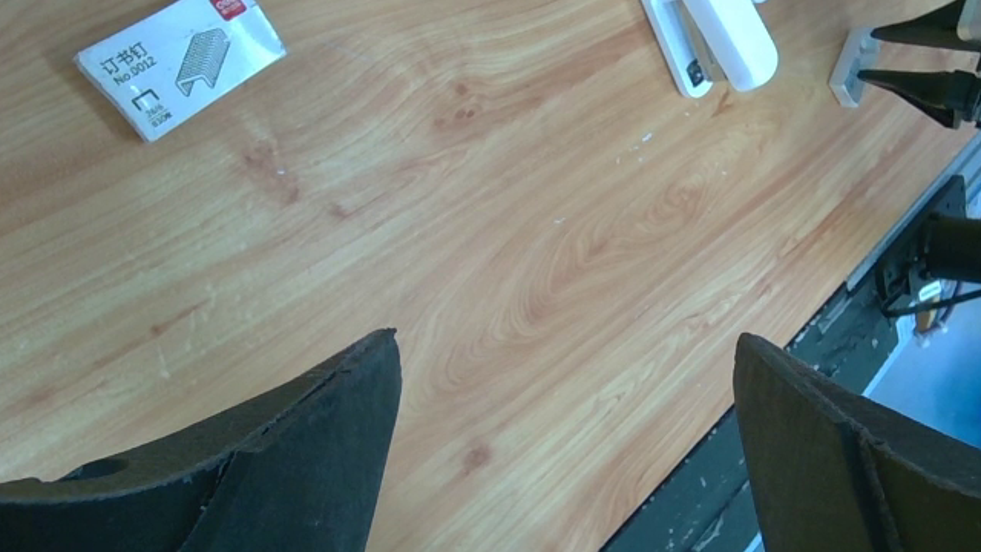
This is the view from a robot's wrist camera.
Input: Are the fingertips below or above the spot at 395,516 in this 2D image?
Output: above
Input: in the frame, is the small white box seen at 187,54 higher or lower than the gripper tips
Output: higher
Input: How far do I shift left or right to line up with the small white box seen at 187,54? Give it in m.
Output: left by 0.120
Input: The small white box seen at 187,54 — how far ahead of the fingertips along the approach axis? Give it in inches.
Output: 4.0
